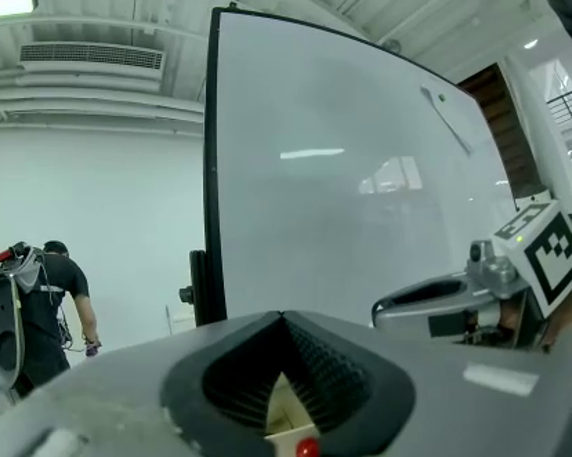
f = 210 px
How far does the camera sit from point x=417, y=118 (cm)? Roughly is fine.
47 centimetres from the camera.

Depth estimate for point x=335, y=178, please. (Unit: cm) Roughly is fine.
I'd say 35 centimetres.

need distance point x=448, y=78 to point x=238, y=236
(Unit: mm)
Roughly 2747 millimetres in a straight line.

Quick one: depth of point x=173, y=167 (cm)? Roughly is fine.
203 centimetres, roughly.

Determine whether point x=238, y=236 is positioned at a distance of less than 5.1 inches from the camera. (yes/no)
No

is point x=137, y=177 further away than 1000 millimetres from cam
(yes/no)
Yes

